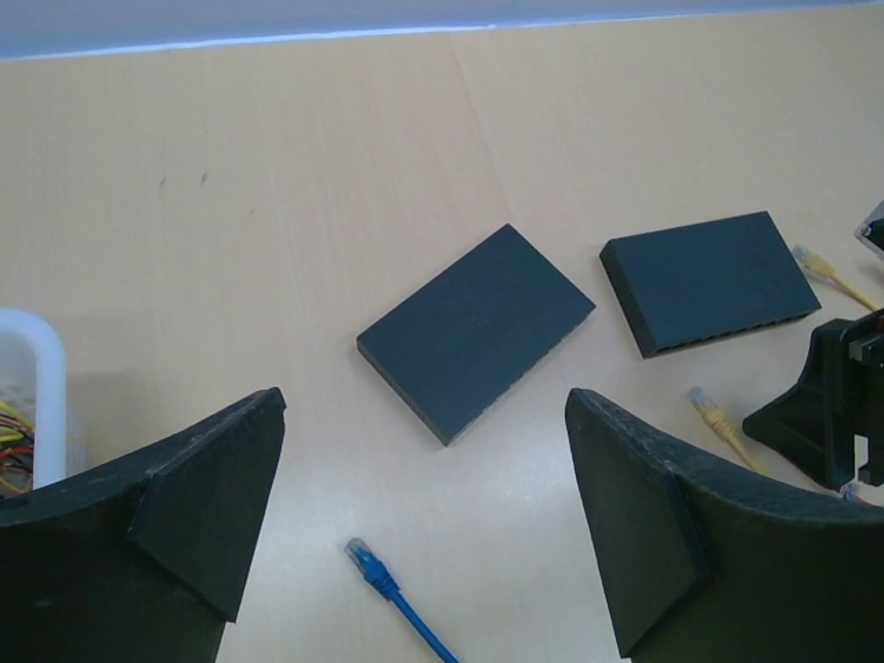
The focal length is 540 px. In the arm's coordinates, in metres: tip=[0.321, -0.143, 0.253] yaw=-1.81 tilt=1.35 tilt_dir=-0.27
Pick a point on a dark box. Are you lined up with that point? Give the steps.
Dark box: at (464, 337)
Where the gripper would land if it went straight down: (400, 521)
Error right in the picture ~ 0.042 m
Error up in the picture ~ 0.126 m
Picture right, in the arm's axes = (cos(yaw), sin(yaw)) = (cos(-1.81), sin(-1.81)) = (-0.237, -0.972)
Picture up, in the arm's axes = (-sin(yaw), cos(yaw)) = (0.972, -0.237)
Move = error right * picture right + error up * picture up = 0.042 * (-0.237, -0.972) + 0.126 * (0.972, -0.237) = (0.113, -0.071) m
Target = tip + move = (0.321, -0.143) + (0.113, -0.071) = (0.434, -0.214) m
Distance to move = sqrt(0.113**2 + (-0.071)**2) = 0.133 m
Lined up (within 0.02 m)? 0.133 >= 0.02, so no
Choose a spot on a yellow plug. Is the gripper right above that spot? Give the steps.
Yellow plug: at (710, 410)
Where the gripper would land if it went straight down: (400, 521)
Error right in the picture ~ 0.237 m
Error up in the picture ~ 0.082 m
Picture right, in the arm's axes = (cos(yaw), sin(yaw)) = (cos(-1.81), sin(-1.81)) = (-0.237, -0.972)
Picture up, in the arm's axes = (-sin(yaw), cos(yaw)) = (0.972, -0.237)
Move = error right * picture right + error up * picture up = 0.237 * (-0.237, -0.972) + 0.082 * (0.972, -0.237) = (0.024, -0.250) m
Target = tip + move = (0.321, -0.143) + (0.024, -0.250) = (0.345, -0.393) m
Distance to move = sqrt(0.024**2 + (-0.250)**2) = 0.251 m
Lined up (within 0.02 m)? 0.251 >= 0.02, so no
